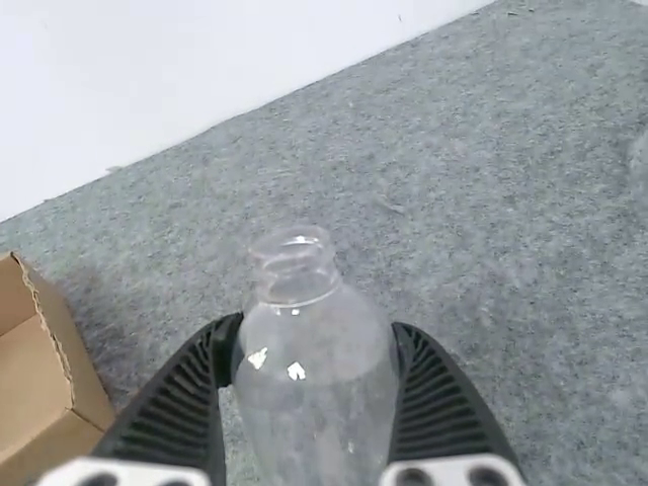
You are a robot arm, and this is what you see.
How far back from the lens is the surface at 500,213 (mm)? 307 millimeters
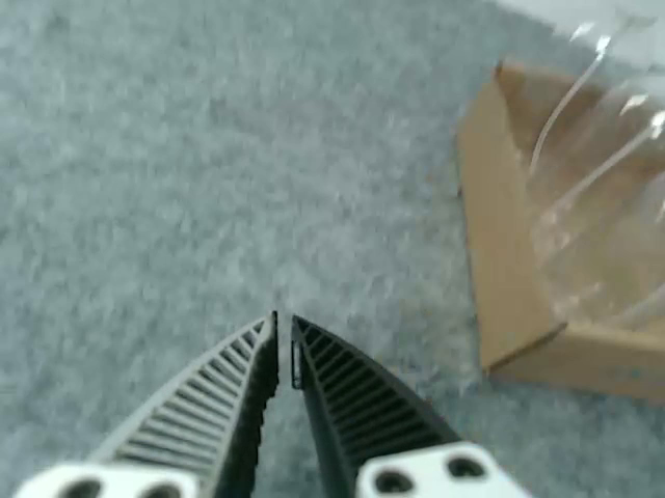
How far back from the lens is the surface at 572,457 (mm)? 178 millimeters
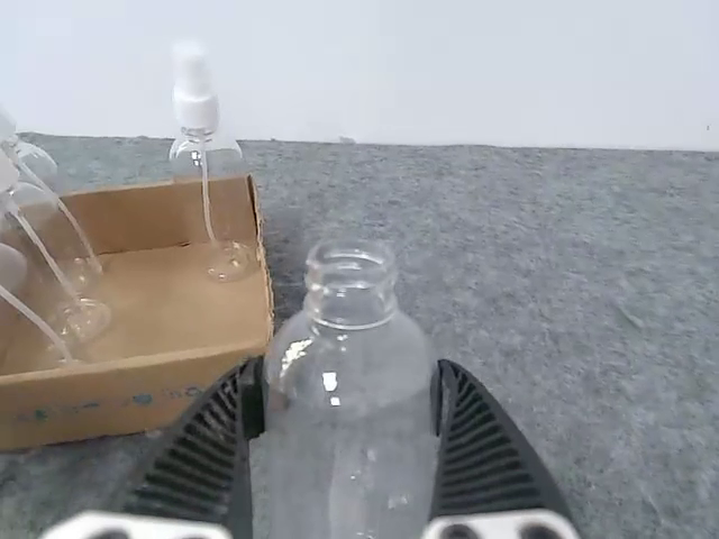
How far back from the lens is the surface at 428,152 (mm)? 453 millimeters
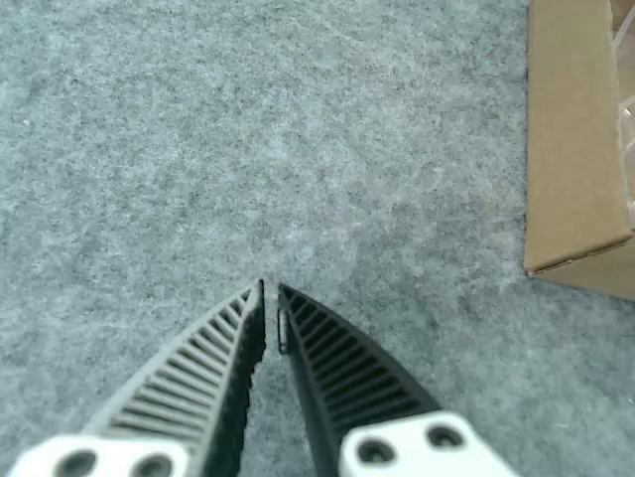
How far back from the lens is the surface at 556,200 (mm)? 181 millimeters
